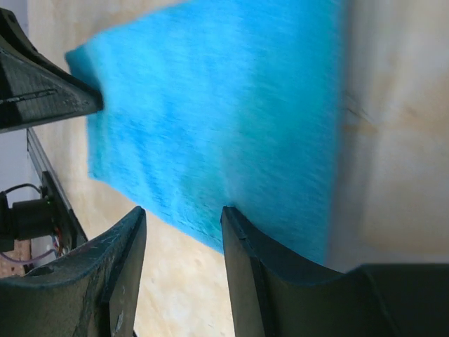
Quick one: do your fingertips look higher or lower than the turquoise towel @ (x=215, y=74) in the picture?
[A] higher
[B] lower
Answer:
B
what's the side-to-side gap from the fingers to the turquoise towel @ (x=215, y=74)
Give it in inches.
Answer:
right 0.5 inches
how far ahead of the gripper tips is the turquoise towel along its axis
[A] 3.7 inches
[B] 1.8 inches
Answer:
B
